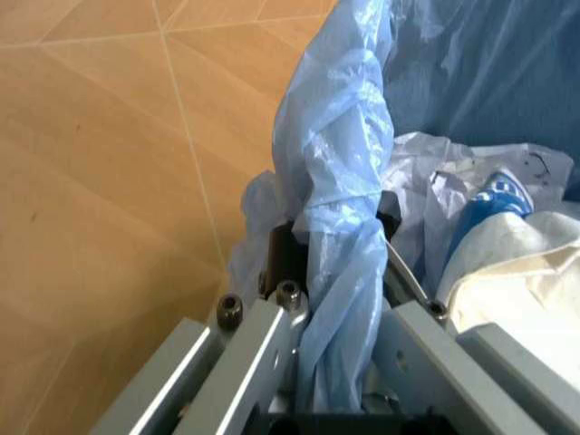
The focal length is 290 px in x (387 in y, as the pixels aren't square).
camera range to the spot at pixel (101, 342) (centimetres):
39.2
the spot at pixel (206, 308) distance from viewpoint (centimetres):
43.9
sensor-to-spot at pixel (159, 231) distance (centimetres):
46.0
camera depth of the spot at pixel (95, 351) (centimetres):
38.7
